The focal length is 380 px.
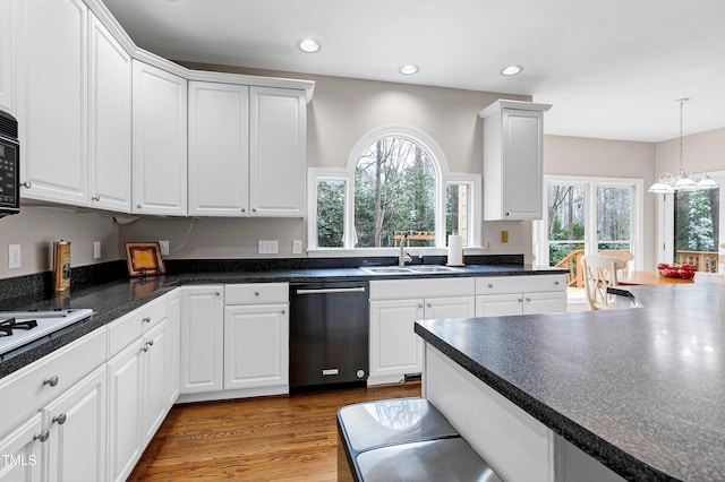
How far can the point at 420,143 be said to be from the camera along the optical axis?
12.3ft

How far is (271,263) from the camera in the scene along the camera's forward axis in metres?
3.34

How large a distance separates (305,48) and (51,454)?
2.89 meters

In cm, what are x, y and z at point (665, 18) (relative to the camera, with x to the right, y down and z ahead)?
(207, -152, 259)

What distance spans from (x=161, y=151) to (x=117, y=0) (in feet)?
3.07

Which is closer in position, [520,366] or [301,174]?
[520,366]

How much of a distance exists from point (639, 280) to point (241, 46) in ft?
13.1

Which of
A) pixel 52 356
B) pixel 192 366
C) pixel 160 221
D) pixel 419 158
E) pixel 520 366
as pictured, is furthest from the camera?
pixel 419 158

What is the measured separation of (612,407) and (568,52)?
3286 millimetres

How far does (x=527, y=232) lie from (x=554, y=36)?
1.89 metres

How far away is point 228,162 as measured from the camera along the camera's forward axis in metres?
2.94

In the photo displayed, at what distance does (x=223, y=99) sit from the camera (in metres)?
2.93

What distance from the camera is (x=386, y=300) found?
2.97m

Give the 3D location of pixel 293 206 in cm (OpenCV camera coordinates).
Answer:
(-56, -28, 307)

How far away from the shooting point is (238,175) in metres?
2.97

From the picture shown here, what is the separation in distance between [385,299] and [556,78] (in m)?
2.68

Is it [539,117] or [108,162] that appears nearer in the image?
[108,162]

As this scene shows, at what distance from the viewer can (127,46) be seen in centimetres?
241

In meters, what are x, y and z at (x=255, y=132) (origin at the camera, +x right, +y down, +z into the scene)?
(-0.84, -0.85, 2.98)

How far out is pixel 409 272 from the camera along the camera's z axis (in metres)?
3.21

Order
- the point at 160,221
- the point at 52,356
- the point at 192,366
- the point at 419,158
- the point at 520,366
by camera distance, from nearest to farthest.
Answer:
1. the point at 520,366
2. the point at 52,356
3. the point at 192,366
4. the point at 160,221
5. the point at 419,158

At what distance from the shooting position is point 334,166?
3523mm
